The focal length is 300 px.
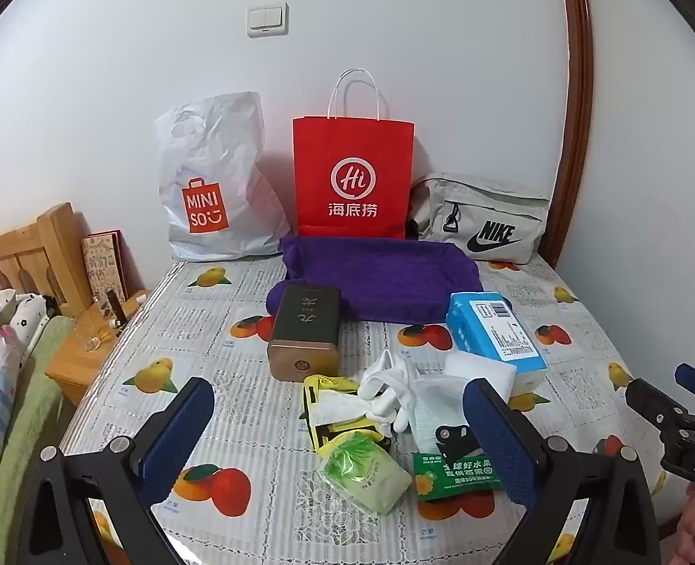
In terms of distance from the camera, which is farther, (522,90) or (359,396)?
(522,90)

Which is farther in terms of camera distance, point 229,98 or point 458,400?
point 229,98

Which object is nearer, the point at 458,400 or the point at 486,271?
the point at 458,400

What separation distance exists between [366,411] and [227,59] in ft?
2.387

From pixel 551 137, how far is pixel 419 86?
15.95 inches

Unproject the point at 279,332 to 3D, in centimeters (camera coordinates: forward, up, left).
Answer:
(33.0, -5.7, 7.8)

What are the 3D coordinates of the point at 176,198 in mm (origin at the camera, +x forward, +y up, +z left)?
(481, 162, 322)

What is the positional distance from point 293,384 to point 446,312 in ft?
0.822

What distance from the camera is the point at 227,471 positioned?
23.8 centimetres

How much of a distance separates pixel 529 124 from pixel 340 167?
0.536 m

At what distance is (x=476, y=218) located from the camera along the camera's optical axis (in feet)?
1.901

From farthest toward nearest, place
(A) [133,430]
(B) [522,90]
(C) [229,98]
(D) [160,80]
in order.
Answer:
(B) [522,90] → (D) [160,80] → (C) [229,98] → (A) [133,430]

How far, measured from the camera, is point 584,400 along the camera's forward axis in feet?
1.004

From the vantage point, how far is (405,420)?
10.79 inches

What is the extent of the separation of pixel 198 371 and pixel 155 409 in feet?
0.260

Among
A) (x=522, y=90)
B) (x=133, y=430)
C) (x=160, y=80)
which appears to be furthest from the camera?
(x=522, y=90)

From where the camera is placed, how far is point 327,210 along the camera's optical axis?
1.920 feet

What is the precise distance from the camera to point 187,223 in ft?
1.649

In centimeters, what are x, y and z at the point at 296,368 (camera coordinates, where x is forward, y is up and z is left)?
(33.1, -10.0, 5.9)

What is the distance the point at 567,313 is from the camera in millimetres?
480

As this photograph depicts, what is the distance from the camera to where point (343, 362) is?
1.240 ft

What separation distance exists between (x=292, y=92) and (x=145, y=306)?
1.740ft

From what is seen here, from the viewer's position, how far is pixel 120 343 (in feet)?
1.186
